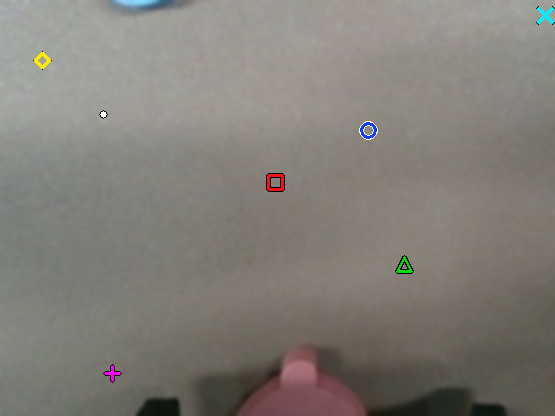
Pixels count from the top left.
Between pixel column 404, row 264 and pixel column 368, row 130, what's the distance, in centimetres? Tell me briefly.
The estimated distance from pixel column 368, row 130 to pixel column 404, row 264 is 3.1 cm.

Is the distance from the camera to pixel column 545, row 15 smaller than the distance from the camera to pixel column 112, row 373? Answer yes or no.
Yes

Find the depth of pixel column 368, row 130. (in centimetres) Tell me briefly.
Seen from the camera, pixel column 368, row 130 lies at a depth of 14.7 cm.

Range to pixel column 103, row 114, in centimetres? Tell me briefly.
Looking through the camera, pixel column 103, row 114 is about 15.3 cm away.

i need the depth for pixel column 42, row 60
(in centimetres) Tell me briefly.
Pixel column 42, row 60 sits 15.2 cm from the camera.

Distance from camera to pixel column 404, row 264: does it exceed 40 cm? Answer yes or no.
No

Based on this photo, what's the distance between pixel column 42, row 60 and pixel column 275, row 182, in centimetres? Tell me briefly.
distance from pixel column 42, row 60 to pixel column 275, row 182 is roughly 5.4 cm

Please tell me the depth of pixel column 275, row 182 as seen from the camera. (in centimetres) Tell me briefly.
Measured from the camera, pixel column 275, row 182 is 15.2 cm away.

